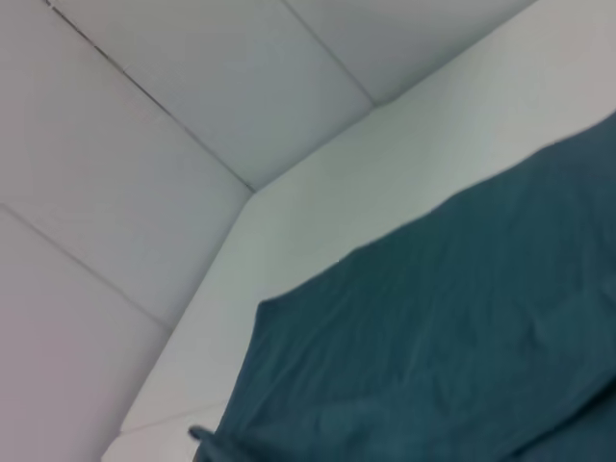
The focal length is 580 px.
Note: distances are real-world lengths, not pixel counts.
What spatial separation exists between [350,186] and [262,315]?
0.243 metres

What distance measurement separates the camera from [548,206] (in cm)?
50.0

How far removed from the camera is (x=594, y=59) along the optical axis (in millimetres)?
611

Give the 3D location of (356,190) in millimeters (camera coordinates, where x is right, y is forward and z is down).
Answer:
(64, 865, -65)

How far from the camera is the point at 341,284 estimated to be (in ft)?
2.250

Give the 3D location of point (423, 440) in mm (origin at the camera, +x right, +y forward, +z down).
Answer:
(78, 420, 148)

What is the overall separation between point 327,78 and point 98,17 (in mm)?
435

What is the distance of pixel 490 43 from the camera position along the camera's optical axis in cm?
86.1

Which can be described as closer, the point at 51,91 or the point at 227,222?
the point at 51,91

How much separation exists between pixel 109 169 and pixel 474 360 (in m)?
0.862

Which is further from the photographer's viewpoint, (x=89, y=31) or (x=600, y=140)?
(x=89, y=31)

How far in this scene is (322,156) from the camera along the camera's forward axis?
3.666 ft

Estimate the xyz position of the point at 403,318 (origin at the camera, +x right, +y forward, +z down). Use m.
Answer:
(0.084, 0.543, 0.079)

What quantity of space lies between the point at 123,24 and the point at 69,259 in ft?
1.433

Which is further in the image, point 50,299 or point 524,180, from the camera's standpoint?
point 50,299

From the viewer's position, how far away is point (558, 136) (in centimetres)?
56.2

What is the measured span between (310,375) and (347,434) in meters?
0.115

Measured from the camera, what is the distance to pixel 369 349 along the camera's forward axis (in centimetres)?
55.1

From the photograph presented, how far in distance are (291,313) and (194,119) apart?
619 millimetres

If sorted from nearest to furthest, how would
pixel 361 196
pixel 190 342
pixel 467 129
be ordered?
pixel 467 129
pixel 361 196
pixel 190 342

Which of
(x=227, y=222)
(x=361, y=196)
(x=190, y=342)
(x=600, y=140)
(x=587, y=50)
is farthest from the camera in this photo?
(x=227, y=222)

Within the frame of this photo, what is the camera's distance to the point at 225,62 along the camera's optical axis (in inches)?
42.36

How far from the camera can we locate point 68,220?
40.24 inches
